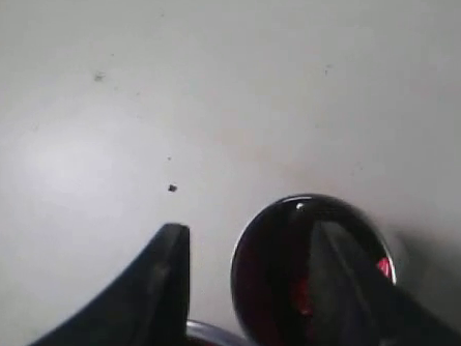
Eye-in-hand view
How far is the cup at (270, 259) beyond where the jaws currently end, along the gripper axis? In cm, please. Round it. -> About 9 centimeters
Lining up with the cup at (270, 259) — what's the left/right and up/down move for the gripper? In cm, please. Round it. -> 1 centimeter to the right, 6 centimeters down
